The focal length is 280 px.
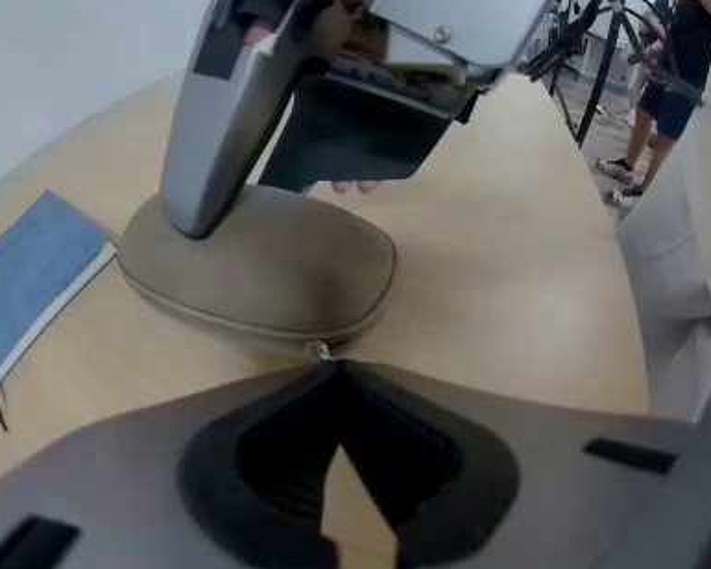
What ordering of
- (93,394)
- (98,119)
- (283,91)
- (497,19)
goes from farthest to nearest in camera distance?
(98,119) → (93,394) → (283,91) → (497,19)

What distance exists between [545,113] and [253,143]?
0.399 m

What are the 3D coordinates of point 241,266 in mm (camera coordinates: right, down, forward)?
(-45, -6, 106)

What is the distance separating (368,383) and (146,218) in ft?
0.400

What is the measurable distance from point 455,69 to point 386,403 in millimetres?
110

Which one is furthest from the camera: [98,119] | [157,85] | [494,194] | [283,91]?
[157,85]

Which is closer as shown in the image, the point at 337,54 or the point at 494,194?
the point at 337,54

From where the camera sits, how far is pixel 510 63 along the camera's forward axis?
0.065 meters

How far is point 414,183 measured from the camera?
211 mm

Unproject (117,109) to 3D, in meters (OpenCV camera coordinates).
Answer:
(-0.530, -0.366, 0.413)

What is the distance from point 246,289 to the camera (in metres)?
0.105

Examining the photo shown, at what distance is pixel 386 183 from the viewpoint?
8.36 inches

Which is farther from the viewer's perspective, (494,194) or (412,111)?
(494,194)

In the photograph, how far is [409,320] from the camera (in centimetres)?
14.4

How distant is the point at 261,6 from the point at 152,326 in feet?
0.549

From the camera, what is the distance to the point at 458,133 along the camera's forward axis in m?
0.259

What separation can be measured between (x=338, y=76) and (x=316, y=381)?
0.137m

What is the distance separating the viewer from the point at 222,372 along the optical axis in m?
0.128

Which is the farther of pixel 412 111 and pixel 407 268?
pixel 407 268

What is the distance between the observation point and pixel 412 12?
0.061m

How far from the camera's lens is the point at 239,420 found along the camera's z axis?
0.223 feet

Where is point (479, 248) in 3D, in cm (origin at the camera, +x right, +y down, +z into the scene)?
(7.9, -2.1, 17.0)

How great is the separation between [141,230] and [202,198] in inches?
1.87
